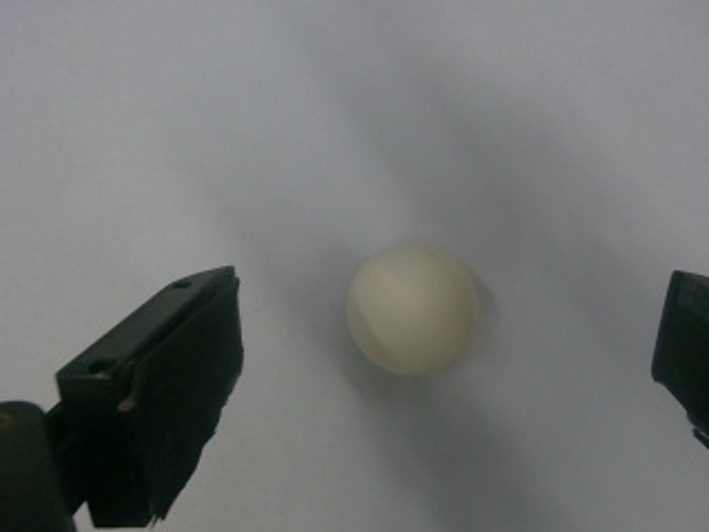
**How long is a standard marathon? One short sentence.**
A standard marathon is about 42.2 kilometres long.

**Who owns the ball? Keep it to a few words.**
Can't tell from the photo.

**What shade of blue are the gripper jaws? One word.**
Black

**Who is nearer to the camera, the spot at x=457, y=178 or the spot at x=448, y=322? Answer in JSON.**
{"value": "spot at x=448, y=322"}

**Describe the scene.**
A pale, round object rests on a plain light grey surface, with soft shadows around it. Dark gripper jaws come into view at the left and right edges, and nothing is held between them.

